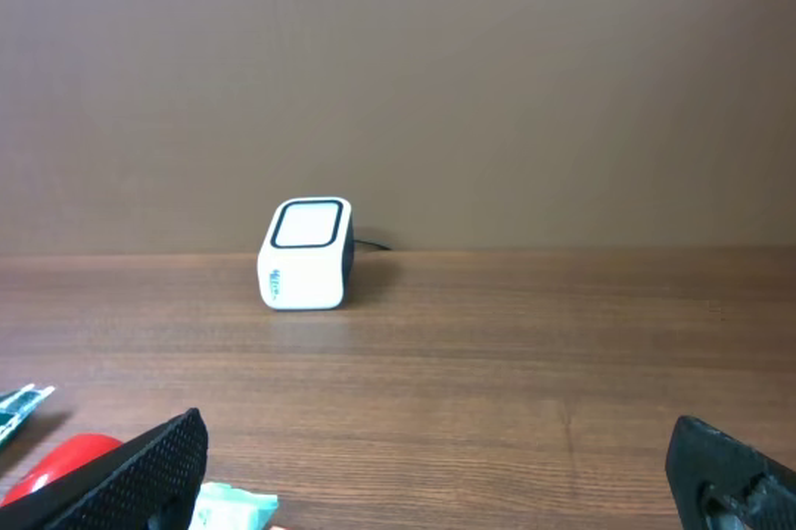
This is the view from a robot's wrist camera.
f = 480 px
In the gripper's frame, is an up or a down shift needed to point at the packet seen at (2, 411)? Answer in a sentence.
For pointing at the packet seen at (2, 411), the required vertical shift in the gripper's frame is down.
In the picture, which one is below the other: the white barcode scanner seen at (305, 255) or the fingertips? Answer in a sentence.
In the picture, the fingertips are below the white barcode scanner seen at (305, 255).
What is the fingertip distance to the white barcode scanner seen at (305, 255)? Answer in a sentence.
The gap between the jaw tips and the white barcode scanner seen at (305, 255) is about 42.2 cm.
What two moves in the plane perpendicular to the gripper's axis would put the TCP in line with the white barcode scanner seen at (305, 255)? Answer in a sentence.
The sideways and vertical offset from the gripper's axis to the white barcode scanner seen at (305, 255) is 13.9 cm to the left and 12.6 cm down.
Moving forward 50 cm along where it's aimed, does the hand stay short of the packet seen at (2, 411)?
no
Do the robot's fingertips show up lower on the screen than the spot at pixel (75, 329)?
Yes.
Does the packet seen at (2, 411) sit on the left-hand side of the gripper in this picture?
yes
